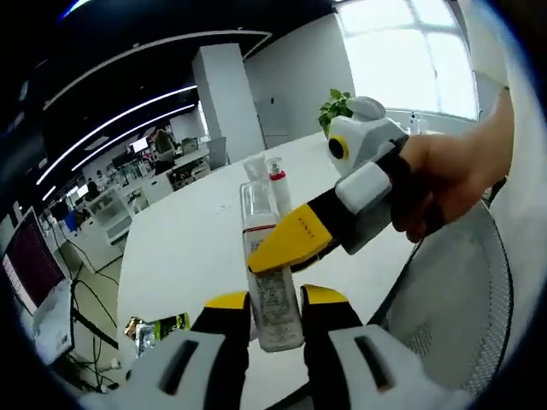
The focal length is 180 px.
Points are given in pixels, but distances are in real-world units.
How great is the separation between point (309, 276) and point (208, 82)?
9.864 ft

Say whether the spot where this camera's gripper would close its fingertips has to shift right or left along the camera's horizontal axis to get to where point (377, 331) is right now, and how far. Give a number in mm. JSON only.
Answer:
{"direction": "right", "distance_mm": 43}

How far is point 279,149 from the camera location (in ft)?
4.229

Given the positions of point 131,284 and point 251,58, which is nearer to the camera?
point 131,284

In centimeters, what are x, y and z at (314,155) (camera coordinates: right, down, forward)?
(21.2, -28.5, 97.7)

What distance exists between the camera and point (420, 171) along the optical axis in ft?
0.359

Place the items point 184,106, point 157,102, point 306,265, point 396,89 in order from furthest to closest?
point 184,106, point 157,102, point 396,89, point 306,265

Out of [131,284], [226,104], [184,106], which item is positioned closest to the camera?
[131,284]

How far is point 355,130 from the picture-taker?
14.1cm

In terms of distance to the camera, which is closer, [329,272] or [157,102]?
[329,272]

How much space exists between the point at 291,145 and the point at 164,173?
1755mm

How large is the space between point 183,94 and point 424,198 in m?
6.132

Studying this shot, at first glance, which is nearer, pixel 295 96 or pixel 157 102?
pixel 295 96

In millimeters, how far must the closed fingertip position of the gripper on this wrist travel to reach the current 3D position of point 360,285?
227

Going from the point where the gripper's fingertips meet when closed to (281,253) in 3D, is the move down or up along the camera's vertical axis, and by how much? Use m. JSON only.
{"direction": "up", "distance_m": 0.024}

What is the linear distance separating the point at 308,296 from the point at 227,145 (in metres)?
3.013

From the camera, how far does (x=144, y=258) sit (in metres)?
0.477

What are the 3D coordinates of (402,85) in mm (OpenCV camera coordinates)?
(1544, -1472, 1435)

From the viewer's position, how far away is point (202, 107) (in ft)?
8.848

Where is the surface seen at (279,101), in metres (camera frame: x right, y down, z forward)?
(0.046, -1.992, 3.039)

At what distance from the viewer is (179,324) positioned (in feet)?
0.849

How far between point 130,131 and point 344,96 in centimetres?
570.7

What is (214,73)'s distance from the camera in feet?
7.180

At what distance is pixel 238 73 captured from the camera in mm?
2394

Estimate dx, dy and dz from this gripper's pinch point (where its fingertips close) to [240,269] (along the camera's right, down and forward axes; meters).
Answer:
(-0.077, 0.090, 0.249)

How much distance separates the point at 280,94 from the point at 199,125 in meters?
3.371

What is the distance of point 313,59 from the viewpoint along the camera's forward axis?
2.086m
